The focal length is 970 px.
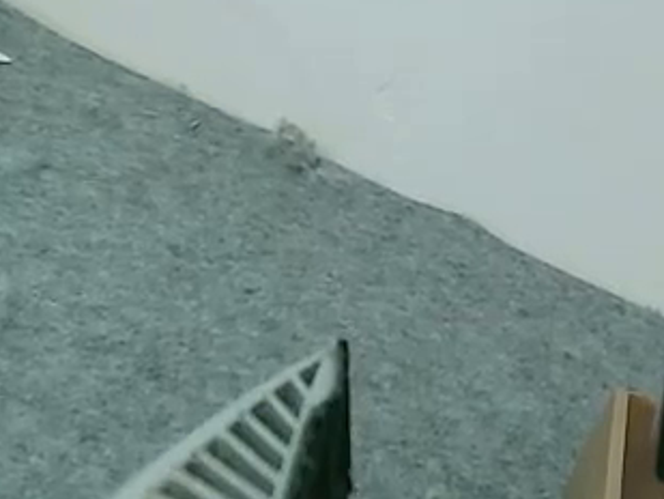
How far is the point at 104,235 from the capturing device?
19.46 inches

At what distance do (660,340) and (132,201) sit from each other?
300mm

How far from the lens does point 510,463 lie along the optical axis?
437mm

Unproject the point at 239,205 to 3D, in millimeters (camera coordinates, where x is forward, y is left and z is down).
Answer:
(540, 50, -24)

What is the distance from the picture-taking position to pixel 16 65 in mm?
595

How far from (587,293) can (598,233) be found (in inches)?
1.44

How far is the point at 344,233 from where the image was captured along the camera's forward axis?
54.2cm

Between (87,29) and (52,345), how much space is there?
0.949 feet

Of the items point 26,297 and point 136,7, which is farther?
point 136,7

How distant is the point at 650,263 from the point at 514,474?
0.606 feet

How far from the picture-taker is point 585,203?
55.6 centimetres

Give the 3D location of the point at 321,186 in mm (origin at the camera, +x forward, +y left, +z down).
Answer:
(573, 6, -37)

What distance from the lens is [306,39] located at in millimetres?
584

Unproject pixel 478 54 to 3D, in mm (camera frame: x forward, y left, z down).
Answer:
(541, -82, -110)

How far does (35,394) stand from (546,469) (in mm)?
221

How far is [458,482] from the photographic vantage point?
16.64 inches

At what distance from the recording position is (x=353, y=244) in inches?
21.11

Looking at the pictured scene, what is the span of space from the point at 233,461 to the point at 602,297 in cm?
48.2

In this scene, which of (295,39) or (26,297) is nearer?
(26,297)

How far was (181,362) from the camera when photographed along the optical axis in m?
0.436
